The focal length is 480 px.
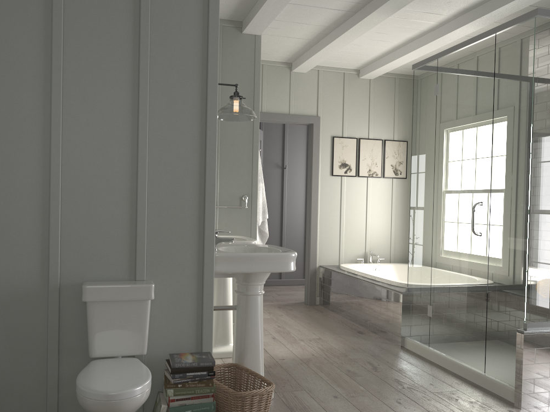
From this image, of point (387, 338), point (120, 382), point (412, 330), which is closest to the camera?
point (120, 382)

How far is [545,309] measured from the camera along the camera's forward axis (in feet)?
9.93

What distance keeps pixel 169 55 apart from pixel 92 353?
1.48 m

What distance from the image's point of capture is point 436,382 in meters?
3.31

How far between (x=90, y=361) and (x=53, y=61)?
1.44 metres

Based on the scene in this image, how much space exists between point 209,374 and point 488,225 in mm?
2098

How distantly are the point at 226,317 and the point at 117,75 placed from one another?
2057 millimetres

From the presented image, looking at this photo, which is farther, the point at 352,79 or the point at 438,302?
the point at 352,79

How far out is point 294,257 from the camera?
279 cm

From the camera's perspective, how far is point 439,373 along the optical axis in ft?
11.4

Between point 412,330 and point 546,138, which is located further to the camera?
point 412,330

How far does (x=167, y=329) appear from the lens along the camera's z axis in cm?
239

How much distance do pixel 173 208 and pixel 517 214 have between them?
2092 millimetres

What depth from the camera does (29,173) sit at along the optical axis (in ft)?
7.15

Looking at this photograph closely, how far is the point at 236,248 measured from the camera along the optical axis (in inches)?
124

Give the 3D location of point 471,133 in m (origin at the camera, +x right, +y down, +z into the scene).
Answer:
(1.36, -0.50, 3.45)

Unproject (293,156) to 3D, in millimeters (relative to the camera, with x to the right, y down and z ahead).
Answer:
(263, -712, 6967)

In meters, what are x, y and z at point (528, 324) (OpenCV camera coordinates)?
(1.50, 0.71, 2.96)

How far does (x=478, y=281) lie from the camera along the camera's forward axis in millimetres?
3352

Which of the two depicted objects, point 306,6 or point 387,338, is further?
point 387,338

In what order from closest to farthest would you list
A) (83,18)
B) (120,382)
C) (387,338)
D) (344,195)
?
1. (120,382)
2. (83,18)
3. (387,338)
4. (344,195)

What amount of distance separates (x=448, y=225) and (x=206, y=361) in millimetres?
2200

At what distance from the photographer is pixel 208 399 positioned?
7.51ft
